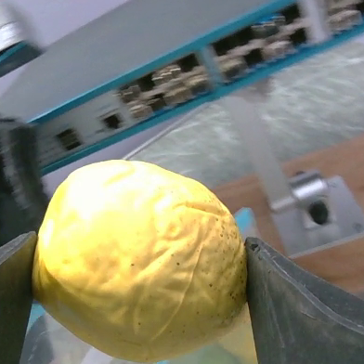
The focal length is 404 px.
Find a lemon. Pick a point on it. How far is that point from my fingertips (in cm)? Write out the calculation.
Where the fingertips would meet: pixel (141, 245), depth: about 14.9 cm
Lemon: pixel (141, 257), depth: about 11.4 cm
Forward = object depth - fingertip depth = 11.4 - 14.9 = -3.5 cm
Right of the fingertips: about 0.1 cm
Down from the fingertips: about -0.1 cm
Straight-line distance = sqrt(forward^2 + right^2 + down^2) = sqrt((-3.5)^2 + 0.1^2 + (-0.1)^2) = 3.5 cm
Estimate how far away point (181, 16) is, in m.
0.31
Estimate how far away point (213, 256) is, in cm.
12.1
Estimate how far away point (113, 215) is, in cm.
11.9
